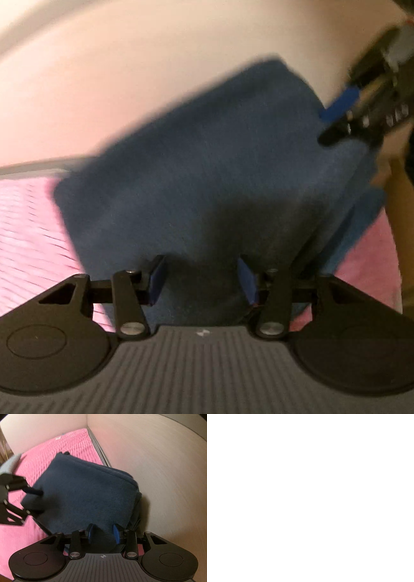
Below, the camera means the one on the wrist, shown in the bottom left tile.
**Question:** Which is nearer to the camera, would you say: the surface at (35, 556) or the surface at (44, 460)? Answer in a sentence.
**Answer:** Out of the surface at (35, 556) and the surface at (44, 460), closest to the camera is the surface at (35, 556).

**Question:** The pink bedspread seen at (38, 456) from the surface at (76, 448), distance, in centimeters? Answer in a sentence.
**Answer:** The distance separating the pink bedspread seen at (38, 456) and the surface at (76, 448) is roughly 47.5 cm.

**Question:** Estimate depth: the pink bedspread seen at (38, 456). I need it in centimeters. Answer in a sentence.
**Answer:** The pink bedspread seen at (38, 456) appears at a camera distance of 81.7 cm.

